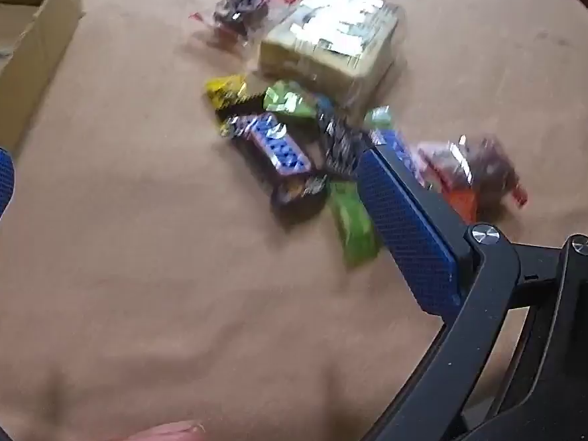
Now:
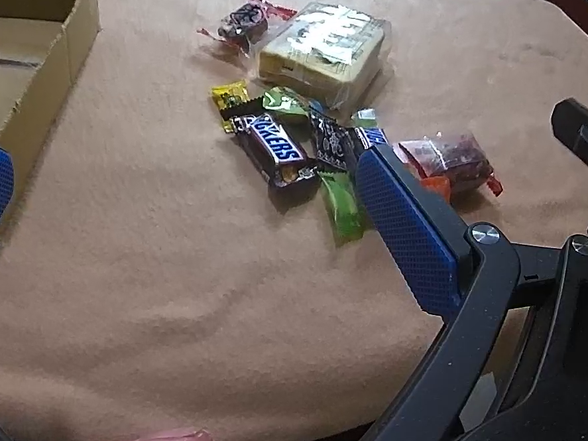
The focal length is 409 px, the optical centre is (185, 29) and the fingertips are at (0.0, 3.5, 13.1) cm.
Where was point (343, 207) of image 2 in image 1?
[356, 224]
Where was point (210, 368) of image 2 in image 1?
[202, 411]
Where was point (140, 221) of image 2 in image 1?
[124, 241]
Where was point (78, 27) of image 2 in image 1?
[55, 13]
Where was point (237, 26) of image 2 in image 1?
[234, 11]
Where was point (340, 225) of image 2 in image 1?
[352, 245]
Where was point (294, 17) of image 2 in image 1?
[298, 1]
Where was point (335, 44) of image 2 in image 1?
[346, 33]
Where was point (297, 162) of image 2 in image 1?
[304, 172]
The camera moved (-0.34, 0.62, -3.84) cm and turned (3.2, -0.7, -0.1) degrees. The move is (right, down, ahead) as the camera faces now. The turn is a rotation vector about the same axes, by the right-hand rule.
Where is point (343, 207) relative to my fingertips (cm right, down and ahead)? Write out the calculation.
In image 1: (356, 224)
Lens distortion: too large to triangulate
Depth by eye ~ 21.4 cm
Right of the camera ~ 9.4 cm
Down from the camera ~ 10.6 cm
From the fingertips = (right, down, depth) - fingertips = (9.4, 10.6, 21.4) - (0.0, 3.5, 13.1) = (9.4, 7.1, 8.3) cm
Is that point where the fingertips would close? no
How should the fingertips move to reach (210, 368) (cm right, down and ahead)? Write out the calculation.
In image 1: (202, 411)
Lens distortion: too large to triangulate
Depth by eye ~ 14.7 cm
Right of the camera ~ 1.2 cm
Down from the camera ~ 16.4 cm
From the fingertips = (right, down, depth) - fingertips = (1.2, 16.4, 14.7) - (0.0, 3.5, 13.1) = (1.2, 12.9, 1.6) cm
Is that point where the fingertips would close? no
